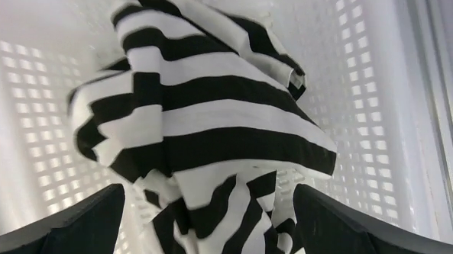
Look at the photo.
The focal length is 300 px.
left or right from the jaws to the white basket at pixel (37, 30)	left
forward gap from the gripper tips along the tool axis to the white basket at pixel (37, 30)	131 millimeters
